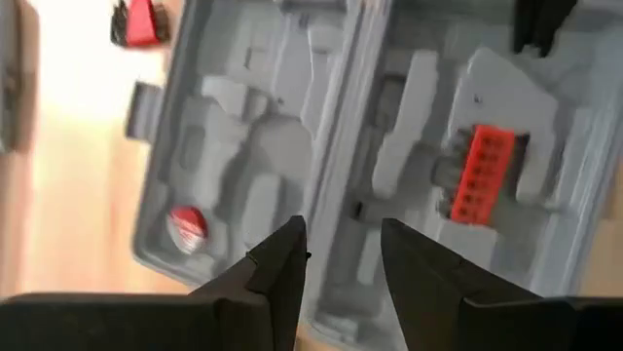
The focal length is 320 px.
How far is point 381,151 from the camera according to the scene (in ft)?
0.56

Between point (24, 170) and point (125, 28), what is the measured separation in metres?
0.17

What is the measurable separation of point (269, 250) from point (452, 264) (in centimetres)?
4.4

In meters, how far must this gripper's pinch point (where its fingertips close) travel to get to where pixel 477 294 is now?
0.06

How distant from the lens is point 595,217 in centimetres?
14.7

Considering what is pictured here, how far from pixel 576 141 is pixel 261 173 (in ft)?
0.56

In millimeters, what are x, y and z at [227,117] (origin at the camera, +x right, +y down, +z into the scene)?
(-59, -41, 213)

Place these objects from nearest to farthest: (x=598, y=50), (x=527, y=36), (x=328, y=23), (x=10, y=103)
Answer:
(x=527, y=36), (x=598, y=50), (x=328, y=23), (x=10, y=103)

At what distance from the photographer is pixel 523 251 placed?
165mm

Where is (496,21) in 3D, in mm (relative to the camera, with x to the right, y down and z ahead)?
(95, -81, 162)

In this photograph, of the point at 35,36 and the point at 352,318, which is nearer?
the point at 352,318

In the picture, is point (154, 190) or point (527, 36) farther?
point (154, 190)

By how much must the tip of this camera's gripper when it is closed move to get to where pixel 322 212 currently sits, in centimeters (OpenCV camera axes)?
(-0.5, 0.0, 6.8)

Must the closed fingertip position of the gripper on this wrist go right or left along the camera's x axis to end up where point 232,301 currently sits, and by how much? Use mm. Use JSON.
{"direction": "left", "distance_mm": 21}

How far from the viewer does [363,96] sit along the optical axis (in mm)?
169

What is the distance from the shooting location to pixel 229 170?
0.21m

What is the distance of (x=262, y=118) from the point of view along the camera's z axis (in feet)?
0.69

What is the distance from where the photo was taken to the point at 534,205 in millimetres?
159

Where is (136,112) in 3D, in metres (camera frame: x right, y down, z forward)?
(-0.136, -0.050, 0.241)

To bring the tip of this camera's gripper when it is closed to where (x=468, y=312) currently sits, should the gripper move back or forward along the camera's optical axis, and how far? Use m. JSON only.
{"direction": "back", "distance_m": 0.054}

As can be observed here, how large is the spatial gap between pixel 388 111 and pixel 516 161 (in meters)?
0.07

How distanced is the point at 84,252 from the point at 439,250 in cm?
30.6

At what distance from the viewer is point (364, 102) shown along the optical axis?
0.17 meters

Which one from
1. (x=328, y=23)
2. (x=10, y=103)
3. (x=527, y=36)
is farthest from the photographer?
(x=10, y=103)

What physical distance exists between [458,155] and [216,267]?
0.17m

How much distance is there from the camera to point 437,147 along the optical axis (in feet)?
0.55

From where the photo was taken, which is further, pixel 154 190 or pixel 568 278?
pixel 154 190
